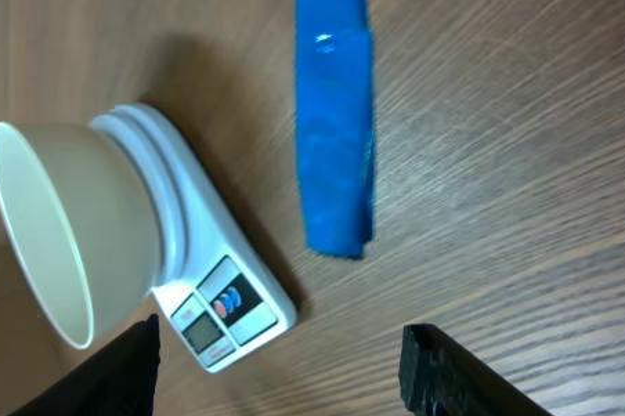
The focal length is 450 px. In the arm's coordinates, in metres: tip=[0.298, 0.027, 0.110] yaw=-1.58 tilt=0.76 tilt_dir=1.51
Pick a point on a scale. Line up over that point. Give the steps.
Scale: at (223, 299)
Going straight down, the gripper lands at: (501, 182)
Error right in the picture ≈ -0.163 m
Error up in the picture ≈ -0.133 m
Picture right, in the arm's axes = (cos(yaw), sin(yaw)) = (cos(-1.58), sin(-1.58)) = (-0.009, -1.000)
Picture up, in the arm's axes = (-sin(yaw), cos(yaw)) = (1.000, -0.009)
Move = error right · picture right + error up · picture up = -0.163 · (-0.009, -1.000) + (-0.133) · (1.000, -0.009) = (-0.132, 0.164) m
Target = tip + move = (0.298, 0.027) + (-0.132, 0.164) = (0.166, 0.191) m
Length of the move = √((-0.132)² + 0.164²) = 0.211 m
Lined up to begin with (within 0.02 m)? 0.211 ≥ 0.02, so no
